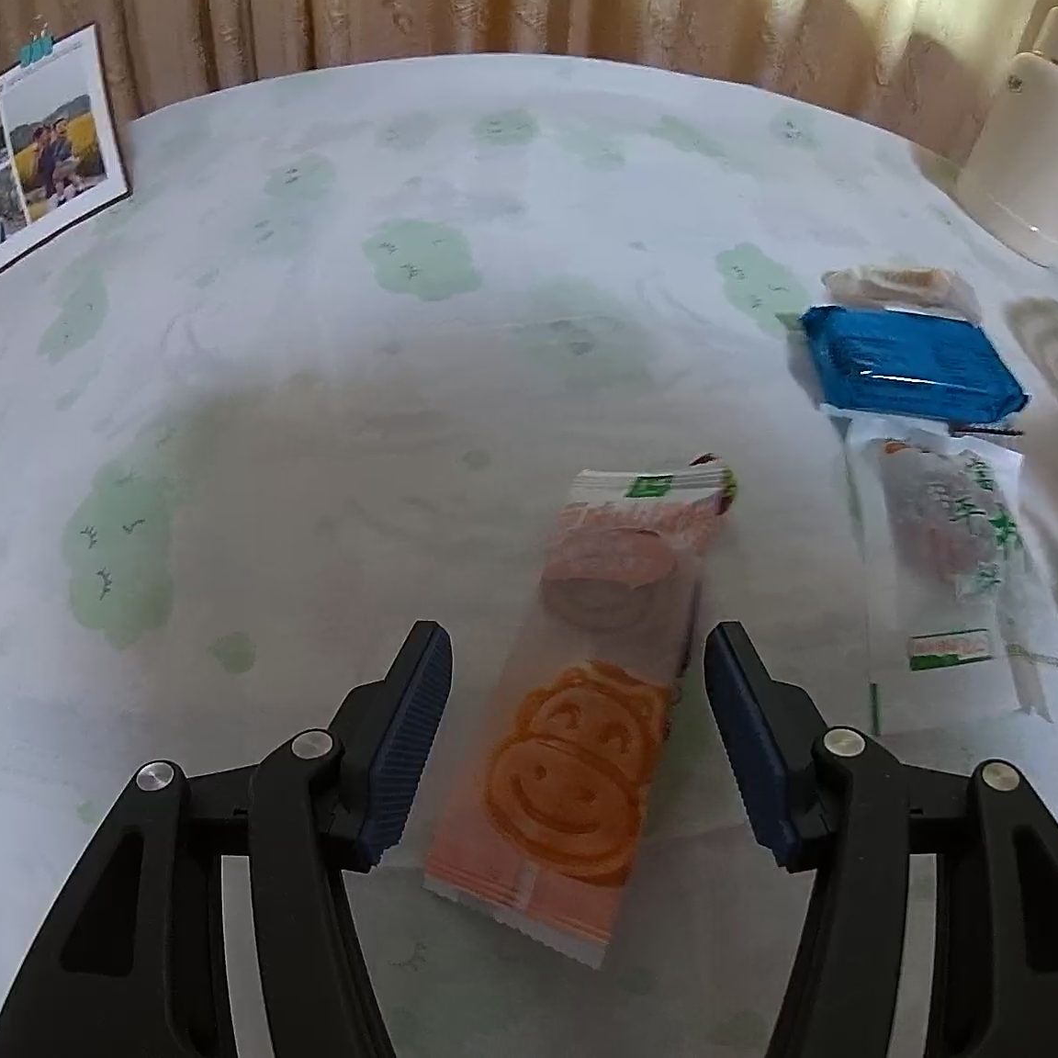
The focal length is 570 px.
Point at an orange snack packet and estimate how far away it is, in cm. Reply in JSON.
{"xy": [538, 831], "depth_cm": 9.9}
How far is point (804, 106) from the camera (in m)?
0.376
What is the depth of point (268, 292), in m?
0.200
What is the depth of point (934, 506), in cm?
15.4
